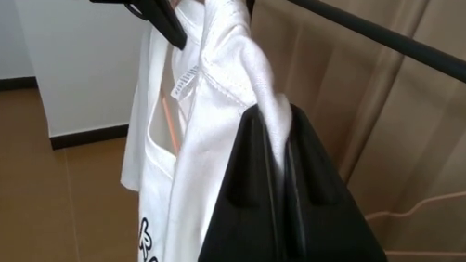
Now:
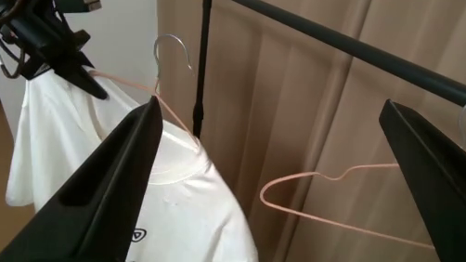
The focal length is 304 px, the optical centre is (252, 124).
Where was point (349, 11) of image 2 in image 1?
[399, 12]
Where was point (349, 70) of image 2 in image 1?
[396, 73]
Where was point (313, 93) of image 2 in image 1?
[352, 95]
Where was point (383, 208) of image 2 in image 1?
[423, 220]
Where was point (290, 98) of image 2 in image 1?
[326, 100]
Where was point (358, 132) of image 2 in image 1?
[401, 139]
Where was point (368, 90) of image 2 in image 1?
[415, 96]
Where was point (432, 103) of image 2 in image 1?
out of view
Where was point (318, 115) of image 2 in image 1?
[357, 119]
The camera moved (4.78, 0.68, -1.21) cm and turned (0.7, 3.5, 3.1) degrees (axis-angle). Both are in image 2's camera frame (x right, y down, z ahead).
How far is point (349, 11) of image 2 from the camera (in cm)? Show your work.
Same point in image 1: (399, 12)
Lens distortion: small
With the camera's turn undone = (399, 12) rotated by (-0.7, -3.5, -3.1) degrees = (370, 12)
Shift in x = 370 - 349 = 21 px
Pixels from centre = 370 - 252 = 118 px
Depth = (focal length * move right - pixels from centre * move ahead) / shift = (304 * 4.78 - 118 * (-1.21)) / 21 = (1453.12 - (-142.78)) / 21 = 1595.9 / 21 = 76.0 cm
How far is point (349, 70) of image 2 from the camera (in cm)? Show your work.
Same point in image 1: (396, 73)
Lens distortion: small
With the camera's turn undone = (396, 73) rotated by (-0.7, -3.5, -3.1) degrees = (371, 71)
Shift in x = 371 - 349 = 22 px
Pixels from centre = 371 - 252 = 119 px
Depth = (focal length * move right - pixels from centre * move ahead) / shift = (304 * 4.78 - 119 * (-1.21)) / 22 = (1453.12 - (-143.99)) / 22 = 1597.11 / 22 = 72.6 cm
